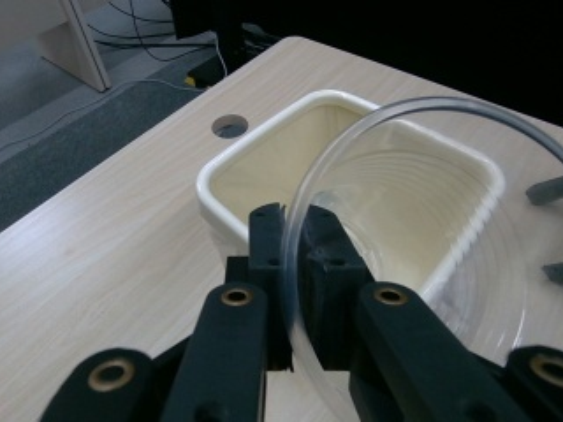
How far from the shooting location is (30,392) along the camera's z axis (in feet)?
1.001

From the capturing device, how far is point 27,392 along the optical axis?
1.001ft

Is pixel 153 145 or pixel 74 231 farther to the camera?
pixel 153 145

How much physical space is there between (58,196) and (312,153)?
0.311 meters

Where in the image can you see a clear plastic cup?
(504, 291)

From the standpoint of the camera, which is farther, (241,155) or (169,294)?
(169,294)

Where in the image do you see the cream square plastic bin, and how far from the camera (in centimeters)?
(240,189), 28.9 centimeters

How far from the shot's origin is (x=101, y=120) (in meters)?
1.571

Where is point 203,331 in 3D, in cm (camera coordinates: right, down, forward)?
(-1.3, 2.0, 6.3)

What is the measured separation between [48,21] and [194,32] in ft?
1.949

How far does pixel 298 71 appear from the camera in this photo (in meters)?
0.596

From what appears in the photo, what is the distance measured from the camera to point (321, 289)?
8.2 cm

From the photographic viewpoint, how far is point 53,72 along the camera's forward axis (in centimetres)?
180.3

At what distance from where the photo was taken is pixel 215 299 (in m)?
0.072

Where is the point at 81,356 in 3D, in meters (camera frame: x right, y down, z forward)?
(-0.176, 0.128, 0.324)

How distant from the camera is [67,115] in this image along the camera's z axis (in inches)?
62.80

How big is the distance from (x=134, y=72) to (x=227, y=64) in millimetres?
472

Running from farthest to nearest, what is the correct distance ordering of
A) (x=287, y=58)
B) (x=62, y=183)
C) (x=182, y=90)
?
(x=182, y=90)
(x=62, y=183)
(x=287, y=58)

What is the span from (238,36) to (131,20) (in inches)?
35.17
